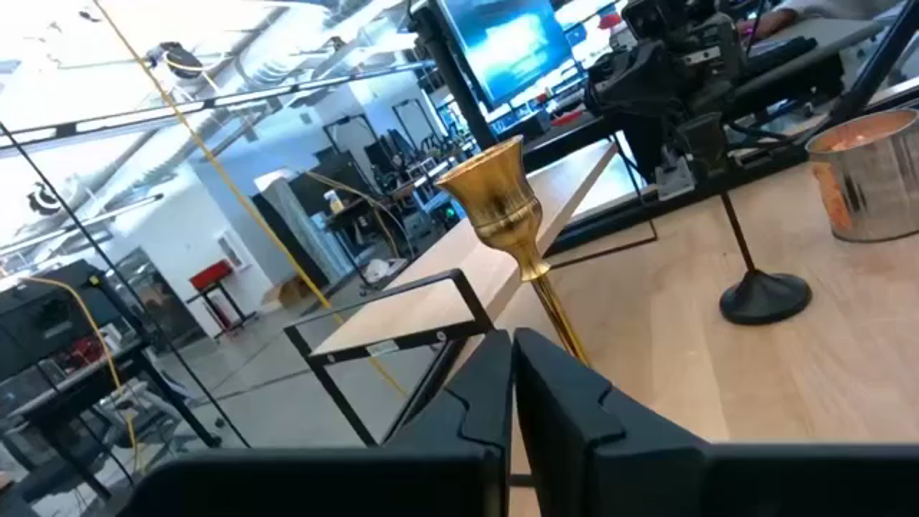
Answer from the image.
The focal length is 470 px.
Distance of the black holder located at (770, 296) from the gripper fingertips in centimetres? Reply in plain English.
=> Measured at the fingertips, my distance to the black holder located at (770, 296) is 36.7cm.
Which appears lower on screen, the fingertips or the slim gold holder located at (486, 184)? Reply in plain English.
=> The fingertips are lower in the photo.
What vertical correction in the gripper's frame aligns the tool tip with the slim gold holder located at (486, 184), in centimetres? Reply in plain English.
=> For the arm to point straight at the slim gold holder located at (486, 184), its up/down shift in the gripper's own frame is 2.8cm up.
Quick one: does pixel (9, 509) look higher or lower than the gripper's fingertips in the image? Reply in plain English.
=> In the image, pixel (9, 509) appears lower than the gripper's fingertips.
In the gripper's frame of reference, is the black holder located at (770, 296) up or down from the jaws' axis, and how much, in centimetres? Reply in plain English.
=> For the arm to point straight at the black holder located at (770, 296), its up/down shift in the gripper frame is 10.1cm down.
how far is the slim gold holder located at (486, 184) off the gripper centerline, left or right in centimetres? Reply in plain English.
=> The side offset from the fingertips to the slim gold holder located at (486, 184) works out to 0.3cm to the left.
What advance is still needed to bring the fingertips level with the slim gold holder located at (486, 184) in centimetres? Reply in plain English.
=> Counting only the direction the gripper points, the slim gold holder located at (486, 184) is ahead of the jaw tips by 5.1cm.
